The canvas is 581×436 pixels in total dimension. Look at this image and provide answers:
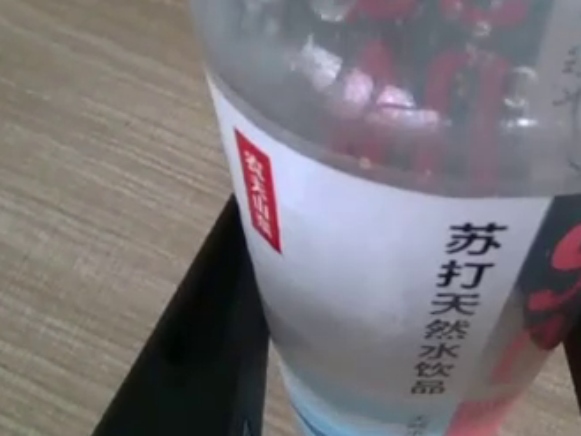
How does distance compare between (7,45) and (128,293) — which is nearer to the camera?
(128,293)

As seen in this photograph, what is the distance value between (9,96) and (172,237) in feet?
0.305

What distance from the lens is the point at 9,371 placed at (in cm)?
20.9

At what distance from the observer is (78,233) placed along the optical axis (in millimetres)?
222

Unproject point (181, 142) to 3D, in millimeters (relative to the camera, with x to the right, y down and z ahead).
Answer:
(-41, -29, 229)

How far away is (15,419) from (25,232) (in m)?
0.066

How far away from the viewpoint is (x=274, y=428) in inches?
7.59

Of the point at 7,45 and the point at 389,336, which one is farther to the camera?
the point at 7,45

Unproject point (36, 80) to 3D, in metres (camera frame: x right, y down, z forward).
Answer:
(-0.102, -0.056, 0.245)

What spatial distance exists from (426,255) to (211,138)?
6.86 inches

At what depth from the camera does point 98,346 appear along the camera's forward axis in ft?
0.682

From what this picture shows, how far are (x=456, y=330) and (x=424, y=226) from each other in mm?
22

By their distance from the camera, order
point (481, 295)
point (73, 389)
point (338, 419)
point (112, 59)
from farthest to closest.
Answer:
point (112, 59), point (73, 389), point (338, 419), point (481, 295)

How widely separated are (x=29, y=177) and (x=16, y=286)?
0.042 metres

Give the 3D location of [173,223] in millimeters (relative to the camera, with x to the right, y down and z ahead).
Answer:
(-42, 2, 218)

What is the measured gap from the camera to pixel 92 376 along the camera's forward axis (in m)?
0.205

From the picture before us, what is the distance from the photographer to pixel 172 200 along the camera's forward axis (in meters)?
0.221

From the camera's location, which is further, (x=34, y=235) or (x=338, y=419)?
(x=34, y=235)

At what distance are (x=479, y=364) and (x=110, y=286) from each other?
0.161m

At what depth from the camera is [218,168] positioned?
0.732 feet

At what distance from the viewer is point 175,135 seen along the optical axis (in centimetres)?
23.0

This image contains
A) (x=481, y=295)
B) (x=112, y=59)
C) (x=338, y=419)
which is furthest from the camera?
(x=112, y=59)

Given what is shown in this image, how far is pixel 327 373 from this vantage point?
95 mm
